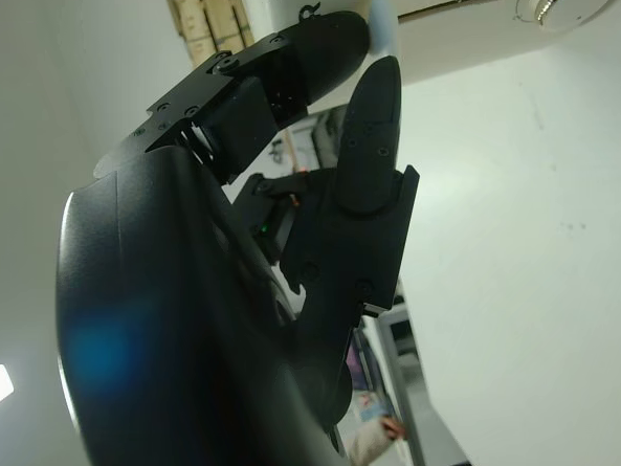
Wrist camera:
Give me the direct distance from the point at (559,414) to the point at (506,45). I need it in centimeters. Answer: 31
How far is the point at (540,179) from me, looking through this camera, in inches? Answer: 9
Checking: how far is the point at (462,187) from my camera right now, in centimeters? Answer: 32
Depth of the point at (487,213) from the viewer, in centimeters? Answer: 29
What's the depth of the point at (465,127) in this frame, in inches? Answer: 11
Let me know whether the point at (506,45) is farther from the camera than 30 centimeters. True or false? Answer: False
